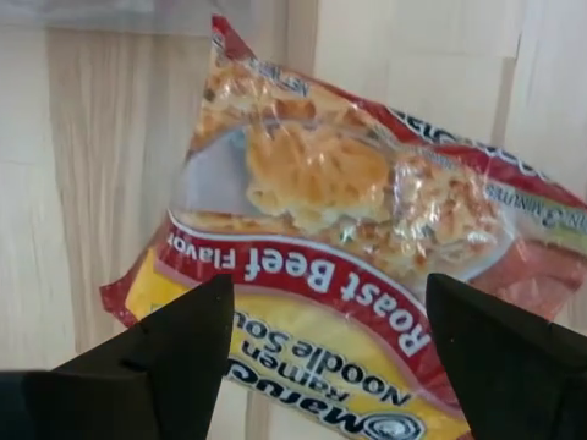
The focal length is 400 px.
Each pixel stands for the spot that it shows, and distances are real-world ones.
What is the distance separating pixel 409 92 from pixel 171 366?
0.11 m

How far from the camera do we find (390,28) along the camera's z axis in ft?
0.43

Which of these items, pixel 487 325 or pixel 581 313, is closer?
pixel 487 325

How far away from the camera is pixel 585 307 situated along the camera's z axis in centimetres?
14.8

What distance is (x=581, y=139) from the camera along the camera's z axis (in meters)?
0.14

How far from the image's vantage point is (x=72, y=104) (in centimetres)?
13.9

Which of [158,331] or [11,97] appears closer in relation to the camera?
[158,331]

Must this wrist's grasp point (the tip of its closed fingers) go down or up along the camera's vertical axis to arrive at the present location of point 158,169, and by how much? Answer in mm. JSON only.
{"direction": "up", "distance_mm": 38}

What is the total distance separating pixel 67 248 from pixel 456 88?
15.1 cm

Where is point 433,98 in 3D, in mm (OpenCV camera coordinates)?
(48, -42, 135)

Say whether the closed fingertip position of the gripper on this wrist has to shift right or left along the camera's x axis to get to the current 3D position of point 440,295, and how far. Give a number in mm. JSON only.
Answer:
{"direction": "right", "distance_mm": 26}

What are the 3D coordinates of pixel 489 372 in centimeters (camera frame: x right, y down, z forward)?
(3.9, 3.0, 7.7)

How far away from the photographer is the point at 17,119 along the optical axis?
139 mm

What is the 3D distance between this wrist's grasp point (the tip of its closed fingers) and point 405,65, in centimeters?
8.1

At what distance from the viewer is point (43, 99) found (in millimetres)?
138

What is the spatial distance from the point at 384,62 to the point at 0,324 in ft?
0.57

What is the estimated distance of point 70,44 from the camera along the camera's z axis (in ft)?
0.45

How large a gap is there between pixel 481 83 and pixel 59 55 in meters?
0.14

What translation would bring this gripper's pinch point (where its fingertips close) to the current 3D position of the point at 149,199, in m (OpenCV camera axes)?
(-0.062, -0.027, 0.034)

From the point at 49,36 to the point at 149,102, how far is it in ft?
0.13

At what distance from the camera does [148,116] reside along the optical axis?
0.454 feet

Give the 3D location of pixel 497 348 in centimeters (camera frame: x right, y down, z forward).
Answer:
(3.9, 2.5, 7.4)

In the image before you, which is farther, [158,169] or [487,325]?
[158,169]

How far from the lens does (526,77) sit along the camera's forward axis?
0.438 feet
